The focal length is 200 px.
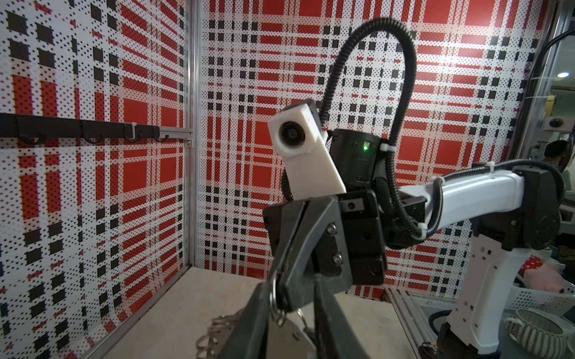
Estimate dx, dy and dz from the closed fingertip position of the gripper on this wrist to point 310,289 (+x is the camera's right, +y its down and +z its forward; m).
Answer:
(0.012, 0.011, 0.025)

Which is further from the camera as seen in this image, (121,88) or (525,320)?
(525,320)

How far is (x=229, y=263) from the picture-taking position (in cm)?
78.8

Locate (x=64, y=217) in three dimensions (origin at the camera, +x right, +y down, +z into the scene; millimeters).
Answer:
(-436, 71, 386)

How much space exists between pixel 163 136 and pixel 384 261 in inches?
23.46

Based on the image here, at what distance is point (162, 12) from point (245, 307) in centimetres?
72.4

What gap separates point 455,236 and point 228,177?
801mm

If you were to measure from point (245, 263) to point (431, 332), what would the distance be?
0.617 metres

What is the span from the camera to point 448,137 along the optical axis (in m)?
0.629

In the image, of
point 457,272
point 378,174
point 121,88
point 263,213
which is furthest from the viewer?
point 457,272

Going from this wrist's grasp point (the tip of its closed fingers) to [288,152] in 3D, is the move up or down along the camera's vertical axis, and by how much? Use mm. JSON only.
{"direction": "up", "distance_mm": 70}

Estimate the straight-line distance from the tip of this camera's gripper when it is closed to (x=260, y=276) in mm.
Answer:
763

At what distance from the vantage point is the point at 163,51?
0.554m

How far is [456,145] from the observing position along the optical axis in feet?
2.068

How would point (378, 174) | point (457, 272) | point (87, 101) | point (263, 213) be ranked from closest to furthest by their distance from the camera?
1. point (263, 213)
2. point (378, 174)
3. point (87, 101)
4. point (457, 272)

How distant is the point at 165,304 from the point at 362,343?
54.7 cm

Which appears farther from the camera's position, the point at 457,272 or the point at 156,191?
the point at 457,272

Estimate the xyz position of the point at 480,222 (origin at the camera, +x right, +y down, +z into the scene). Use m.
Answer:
(0.326, 0.073, 0.350)

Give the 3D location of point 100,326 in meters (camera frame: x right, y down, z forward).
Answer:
(-0.462, 0.335, 0.487)

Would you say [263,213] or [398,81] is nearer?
[263,213]

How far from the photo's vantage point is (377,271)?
0.508ft

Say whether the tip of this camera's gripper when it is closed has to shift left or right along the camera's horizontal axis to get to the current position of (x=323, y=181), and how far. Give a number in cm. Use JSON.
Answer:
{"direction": "right", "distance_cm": 3.0}

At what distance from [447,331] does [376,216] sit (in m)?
0.420

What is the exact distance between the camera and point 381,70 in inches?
24.26

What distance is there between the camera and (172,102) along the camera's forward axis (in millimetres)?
611

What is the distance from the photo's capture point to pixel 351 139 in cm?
22.6

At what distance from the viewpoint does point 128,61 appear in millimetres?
457
